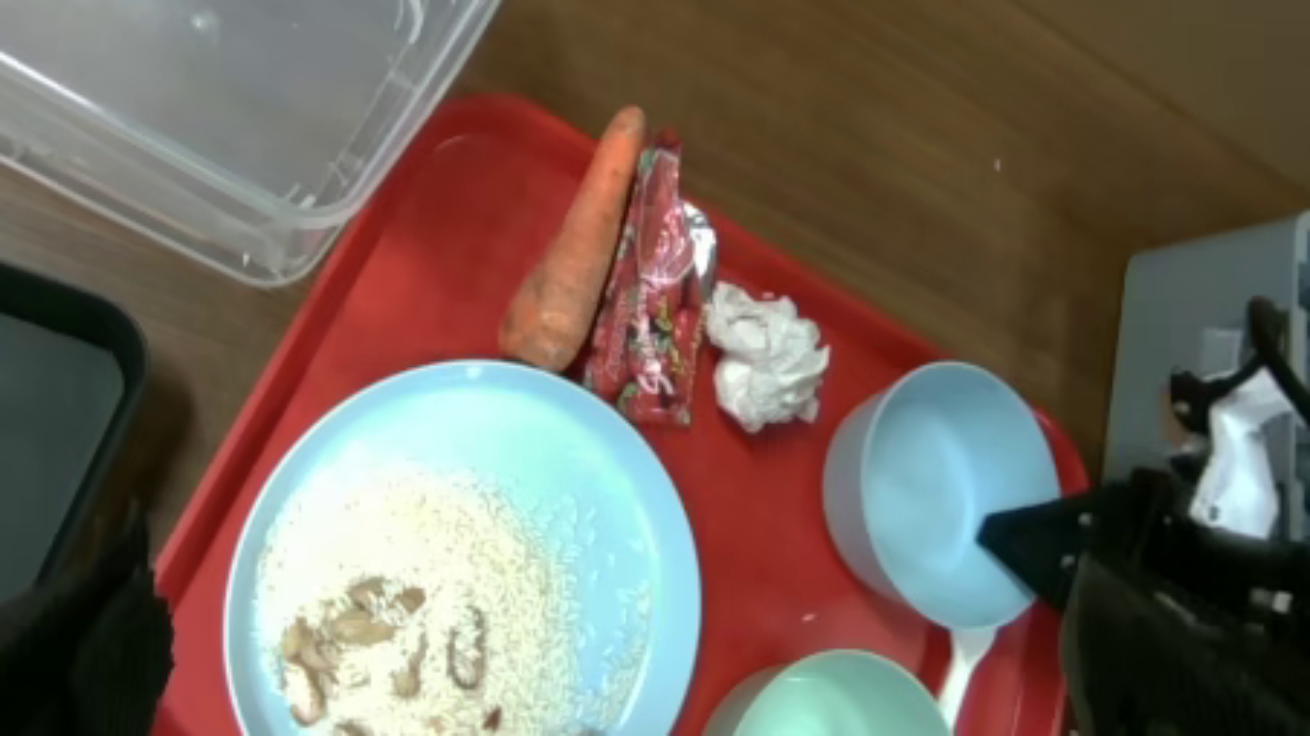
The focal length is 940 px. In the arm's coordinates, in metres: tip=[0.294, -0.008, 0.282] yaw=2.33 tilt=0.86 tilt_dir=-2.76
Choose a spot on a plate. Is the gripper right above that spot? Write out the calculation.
Plate: at (488, 421)
Going straight down, the gripper lands at: (308, 586)
Gap right in the picture ≈ 0.065 m
Gap up in the picture ≈ 0.065 m
Picture right, in the arm's axes = (cos(yaw), sin(yaw)) = (cos(2.33), sin(2.33)) = (-0.688, 0.725)
Picture up, in the arm's axes = (-sin(yaw), cos(yaw)) = (-0.725, -0.688)
Move = gap right × picture right + gap up × picture up = 0.065 × (-0.688, 0.725) + 0.065 × (-0.725, -0.688) = (-0.092, 0.002) m
Target = tip + move = (0.294, -0.008) + (-0.092, 0.002) = (0.202, -0.006) m
Distance to move = √((-0.092)² + 0.002²) = 0.092 m
Lined up (within 0.02 m)? 0.092 ≥ 0.02, so no
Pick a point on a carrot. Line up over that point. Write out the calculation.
Carrot: at (546, 323)
Going straight down, the gripper lands at: (308, 586)
Gap right in the picture ≈ 0.080 m
Gap up in the picture ≈ 0.103 m
Picture right, in the arm's axes = (cos(yaw), sin(yaw)) = (cos(2.33), sin(2.33)) = (-0.688, 0.725)
Picture up, in the arm's axes = (-sin(yaw), cos(yaw)) = (-0.725, -0.688)
Move = gap right × picture right + gap up × picture up = 0.080 × (-0.688, 0.725) + 0.103 × (-0.725, -0.688) = (-0.130, -0.013) m
Target = tip + move = (0.294, -0.008) + (-0.130, -0.013) = (0.164, -0.021) m
Distance to move = √((-0.130)² + (-0.013)²) = 0.131 m
Lined up to begin with (within 0.02 m)? 0.131 ≥ 0.02, so no
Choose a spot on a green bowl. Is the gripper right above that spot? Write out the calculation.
Green bowl: at (830, 720)
Going straight down, the gripper lands at: (308, 586)
Gap right in the picture ≈ 0.228 m
Gap up in the picture ≈ -0.055 m
Picture right, in the arm's axes = (cos(yaw), sin(yaw)) = (cos(2.33), sin(2.33)) = (-0.688, 0.725)
Picture up, in the arm's axes = (-sin(yaw), cos(yaw)) = (-0.725, -0.688)
Move = gap right × picture right + gap up × picture up = 0.228 × (-0.688, 0.725) + (-0.055) × (-0.725, -0.688) = (-0.117, 0.203) m
Target = tip + move = (0.294, -0.008) + (-0.117, 0.203) = (0.177, 0.195) m
Distance to move = √((-0.117)² + 0.203²) = 0.234 m
Lined up (within 0.02 m)? 0.234 ≥ 0.02, so no
